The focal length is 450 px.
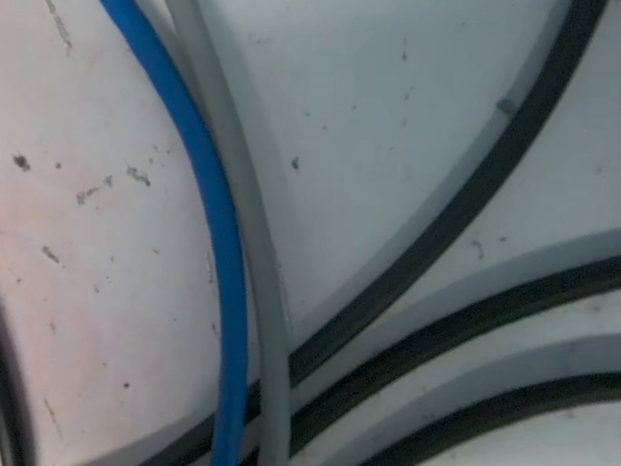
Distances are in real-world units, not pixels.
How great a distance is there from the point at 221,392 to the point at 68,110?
0.223ft

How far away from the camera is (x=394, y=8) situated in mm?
109

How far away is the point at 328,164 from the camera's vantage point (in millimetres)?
107

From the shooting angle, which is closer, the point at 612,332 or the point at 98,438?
the point at 98,438

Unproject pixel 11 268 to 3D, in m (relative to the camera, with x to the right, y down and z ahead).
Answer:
(-0.068, 0.007, 0.090)

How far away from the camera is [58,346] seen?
93mm

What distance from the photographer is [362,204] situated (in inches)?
4.28

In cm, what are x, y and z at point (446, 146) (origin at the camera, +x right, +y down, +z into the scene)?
(2.8, -1.7, 11.3)

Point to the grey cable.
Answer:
(271,313)

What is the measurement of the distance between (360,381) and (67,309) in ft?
0.226

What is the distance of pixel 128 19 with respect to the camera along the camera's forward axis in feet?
0.306

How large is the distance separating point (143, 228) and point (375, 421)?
0.227 ft

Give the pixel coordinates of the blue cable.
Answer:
[225,277]

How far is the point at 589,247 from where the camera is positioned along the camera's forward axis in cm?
12.1

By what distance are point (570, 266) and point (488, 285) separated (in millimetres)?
19

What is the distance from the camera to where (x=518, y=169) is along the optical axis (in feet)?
0.383

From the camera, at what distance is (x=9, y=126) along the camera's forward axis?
3.54 inches

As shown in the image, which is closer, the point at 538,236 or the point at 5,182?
the point at 5,182
